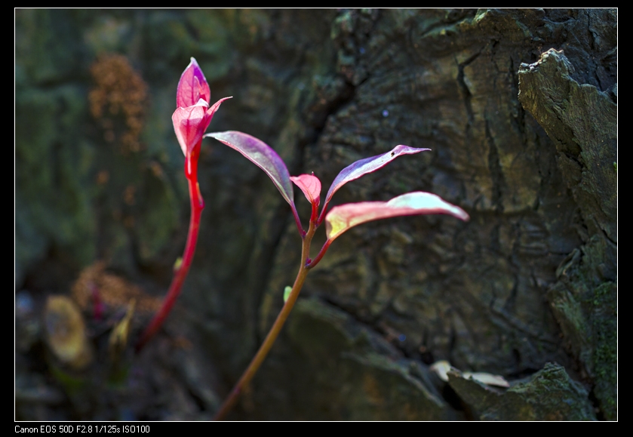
Query: Please, the length of the reddish-brown stem seen at x=187, y=252, in mm?
Result: 70
Query: How wide does the young plant sprout seen at x=278, y=170 measure, in mm?
Result: 73
Query: Tell me the distance from the viewpoint to the reddish-brown stem seen at x=187, y=252. In mm, please.
Result: 159
